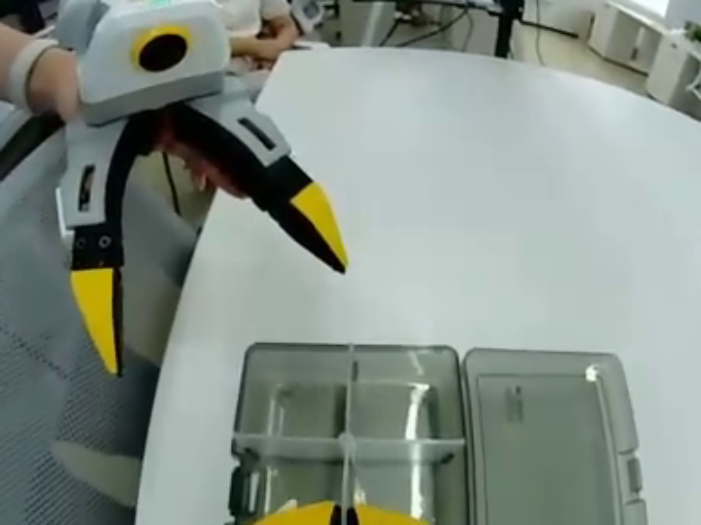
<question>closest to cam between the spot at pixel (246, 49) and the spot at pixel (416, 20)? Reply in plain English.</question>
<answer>That's the spot at pixel (246, 49).</answer>
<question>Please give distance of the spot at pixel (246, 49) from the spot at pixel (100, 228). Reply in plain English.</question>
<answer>Around 40.6 inches.</answer>
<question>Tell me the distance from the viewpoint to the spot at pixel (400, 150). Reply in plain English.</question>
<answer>Maybe 15.4 inches.</answer>
